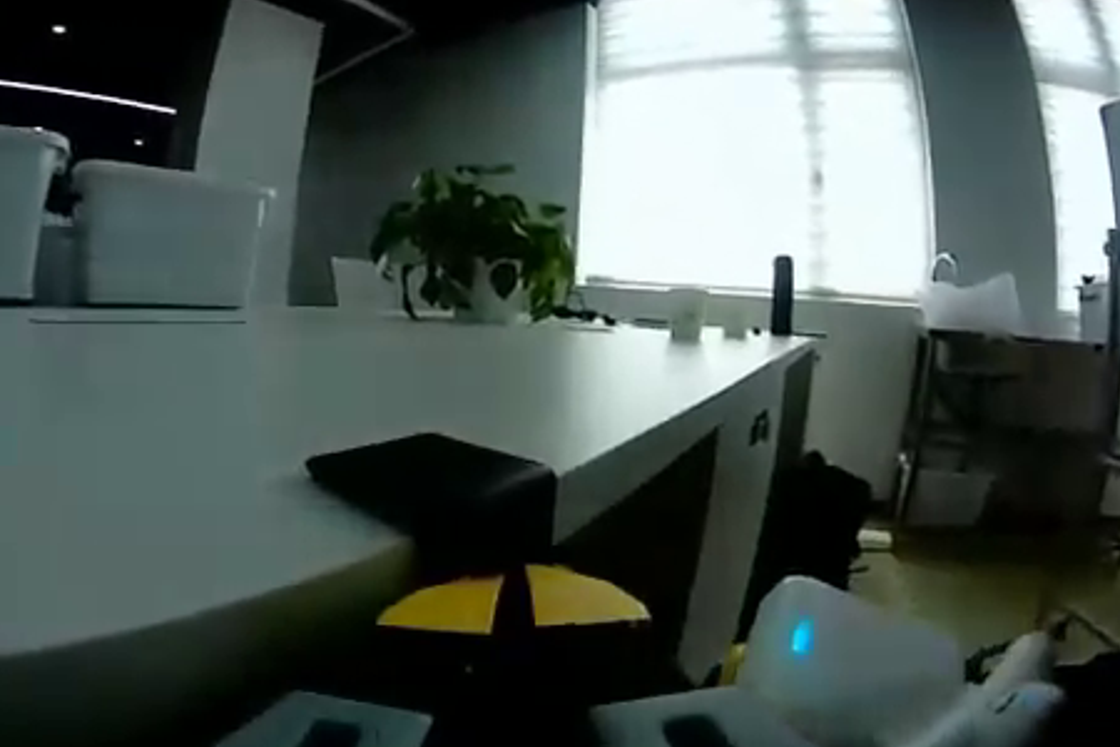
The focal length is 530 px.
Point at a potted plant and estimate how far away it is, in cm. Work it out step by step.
Location: (491, 257)
Edge pixels: (372, 242), (568, 242)
Apparent size = 568 − 372 = 196 px
Actual size ≈ 38.9 cm
Depth = focal length × actual size ÷ apparent size = 530 × 38.9 ÷ 196 = 105.2 cm
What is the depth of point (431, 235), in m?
1.01
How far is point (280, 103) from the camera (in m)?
2.83
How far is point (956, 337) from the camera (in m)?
1.27
